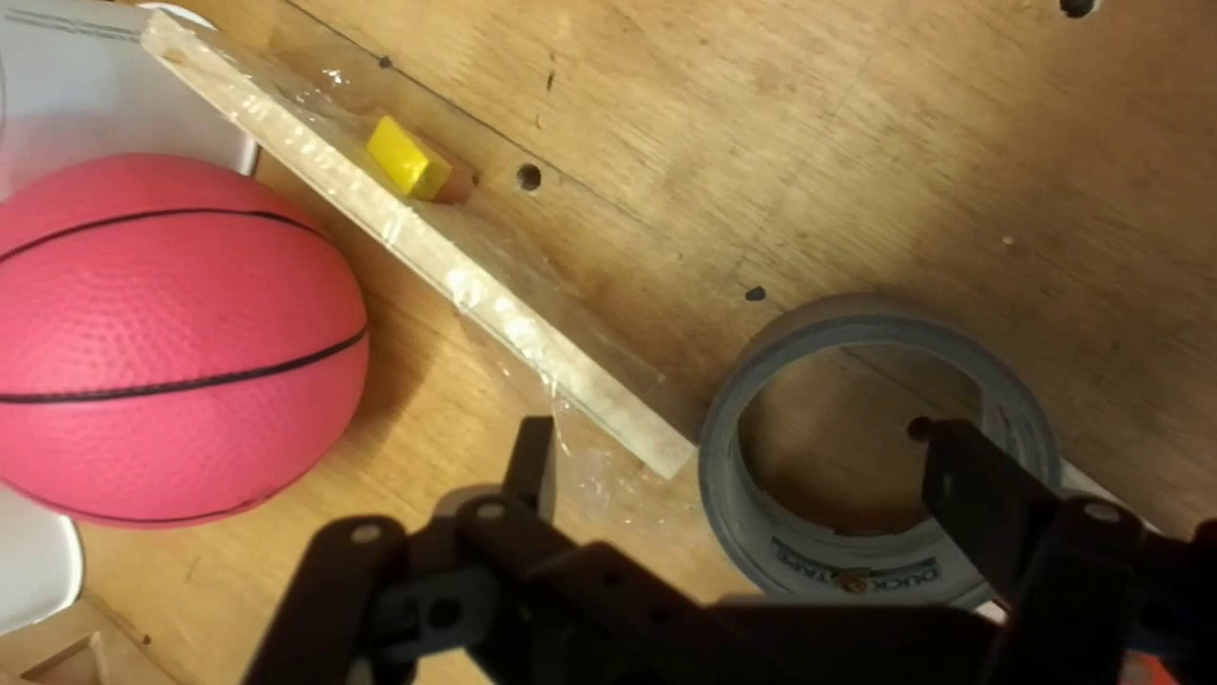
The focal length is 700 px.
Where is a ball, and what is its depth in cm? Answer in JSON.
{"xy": [183, 317], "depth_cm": 19.5}
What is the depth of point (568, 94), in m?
0.238
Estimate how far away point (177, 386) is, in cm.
19.5
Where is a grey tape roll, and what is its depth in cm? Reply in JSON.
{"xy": [906, 567], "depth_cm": 21.1}
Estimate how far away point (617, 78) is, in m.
0.233
